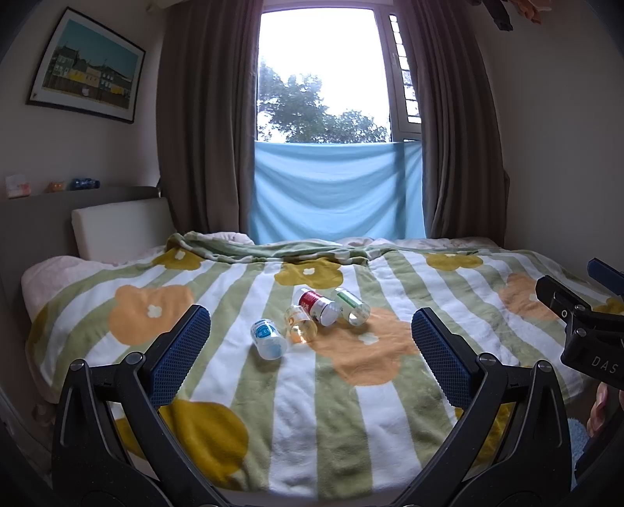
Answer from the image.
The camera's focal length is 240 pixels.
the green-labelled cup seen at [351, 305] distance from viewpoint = 22 in
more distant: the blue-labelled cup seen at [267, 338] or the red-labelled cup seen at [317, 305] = the red-labelled cup
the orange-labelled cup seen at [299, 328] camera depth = 20 in
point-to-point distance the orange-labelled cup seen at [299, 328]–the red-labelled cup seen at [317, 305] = 3 in
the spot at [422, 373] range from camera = 14 in
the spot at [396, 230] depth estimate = 57 in
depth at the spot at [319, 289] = 30 in
